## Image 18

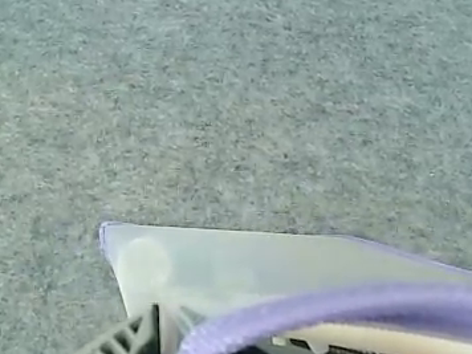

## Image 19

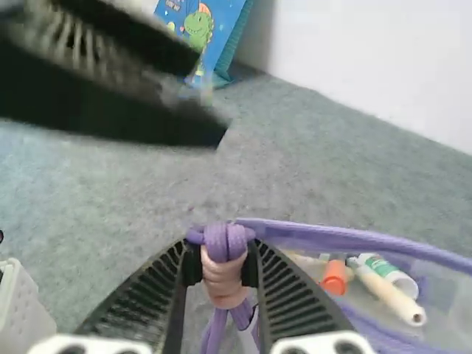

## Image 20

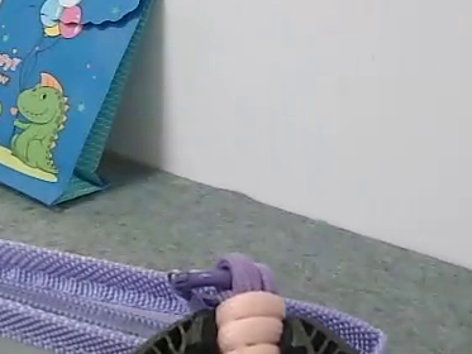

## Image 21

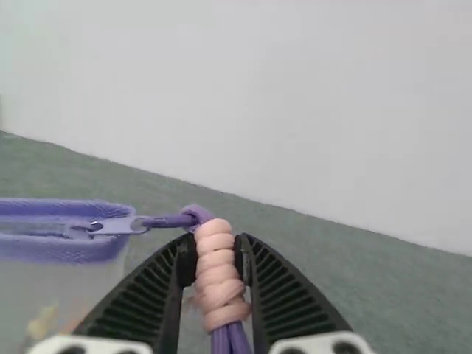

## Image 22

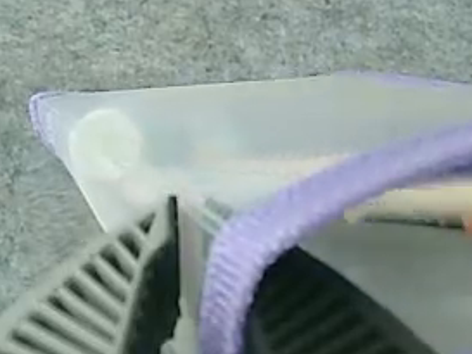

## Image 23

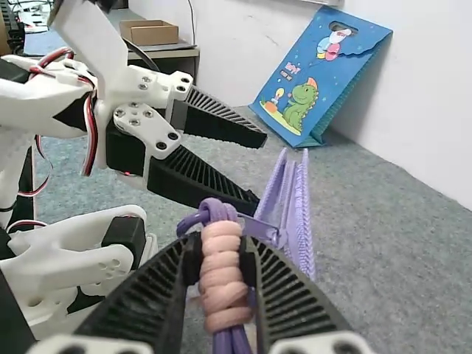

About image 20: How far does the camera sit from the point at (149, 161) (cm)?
The picture puts the point at (149, 161) at a depth of 72.6cm.

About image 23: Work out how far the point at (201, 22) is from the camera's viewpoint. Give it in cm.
The point at (201, 22) sits 127.9cm from the camera.

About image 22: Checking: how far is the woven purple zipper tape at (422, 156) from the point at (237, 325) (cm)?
The Euclidean distance from the woven purple zipper tape at (422, 156) to the point at (237, 325) measures 3.6cm.

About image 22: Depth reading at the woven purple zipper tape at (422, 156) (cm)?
From where the picture was taken, the woven purple zipper tape at (422, 156) is about 11.5cm away.

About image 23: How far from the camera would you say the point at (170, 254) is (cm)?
Relative to the camera, the point at (170, 254) sits at a depth of 10.9cm.

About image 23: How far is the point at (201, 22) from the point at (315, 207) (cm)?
Between the point at (201, 22) and the point at (315, 207), the distance is 104.0cm.

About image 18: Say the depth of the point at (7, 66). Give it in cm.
The estimated depth of the point at (7, 66) from the camera is 36.5cm.

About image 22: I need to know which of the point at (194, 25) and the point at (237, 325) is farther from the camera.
Ranking the point at (194, 25) and the point at (237, 325) by depth, the farther comes out as the point at (194, 25).

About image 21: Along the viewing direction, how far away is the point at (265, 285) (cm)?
The point at (265, 285) has a depth from the camera of 9.6cm.

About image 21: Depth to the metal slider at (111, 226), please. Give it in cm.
Measured from the camera, the metal slider at (111, 226) is 14.5cm away.

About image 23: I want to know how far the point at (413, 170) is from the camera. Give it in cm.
Along the camera's viewing axis, the point at (413, 170) is 60.7cm out.

